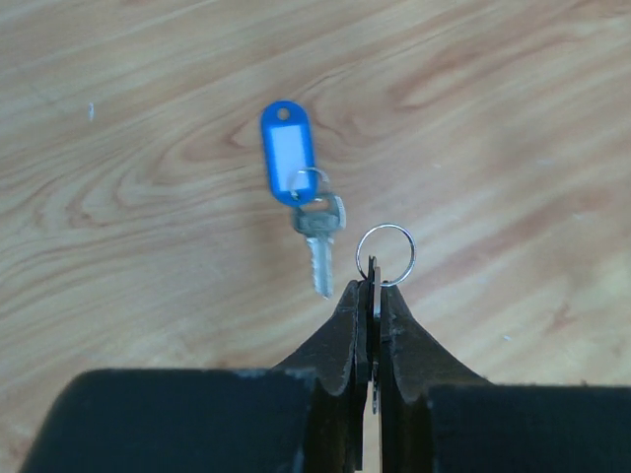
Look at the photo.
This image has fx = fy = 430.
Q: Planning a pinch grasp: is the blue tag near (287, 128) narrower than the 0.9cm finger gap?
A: No
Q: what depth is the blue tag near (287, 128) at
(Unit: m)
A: 0.196m
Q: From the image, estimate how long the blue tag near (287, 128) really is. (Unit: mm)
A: 49mm
